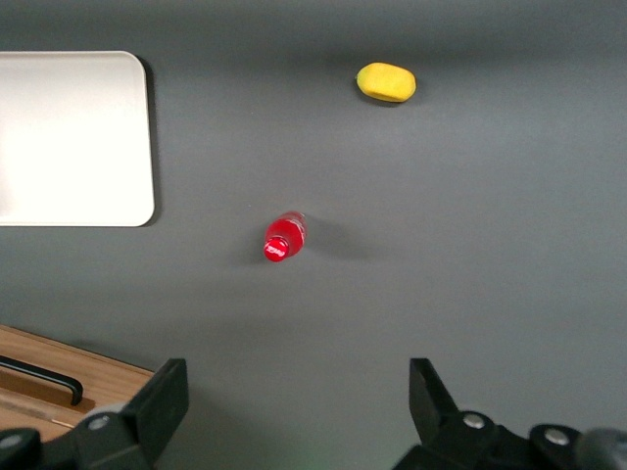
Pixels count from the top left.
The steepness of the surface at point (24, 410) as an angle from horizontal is 12°.
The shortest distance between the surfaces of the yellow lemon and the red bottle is 197 mm.
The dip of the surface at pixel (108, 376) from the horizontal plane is 79°.
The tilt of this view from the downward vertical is 10°.
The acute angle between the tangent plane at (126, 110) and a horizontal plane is 0°.
